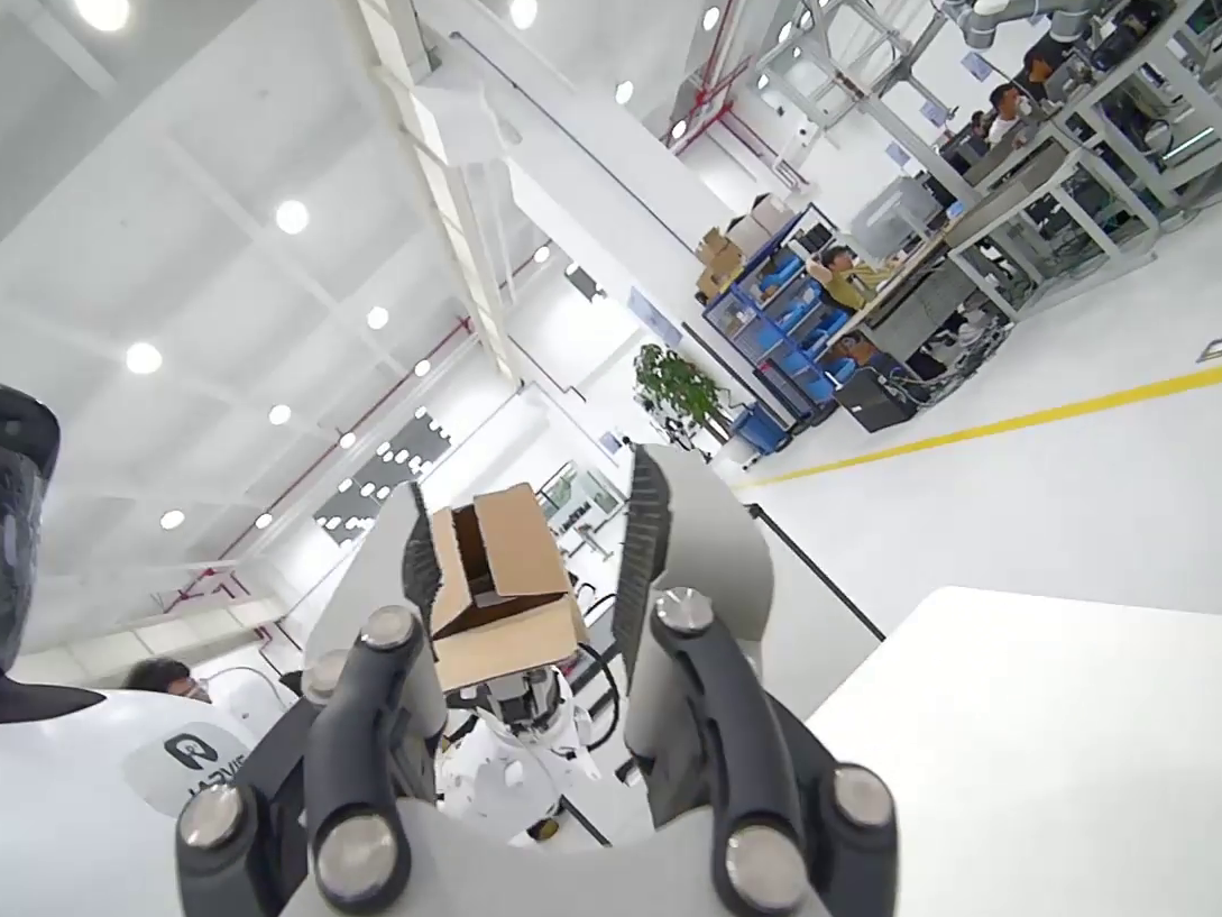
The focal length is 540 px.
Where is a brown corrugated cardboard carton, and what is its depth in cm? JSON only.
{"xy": [507, 612], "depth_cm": 28.1}
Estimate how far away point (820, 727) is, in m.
0.788
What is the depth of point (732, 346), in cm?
504.8
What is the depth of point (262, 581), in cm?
673.6
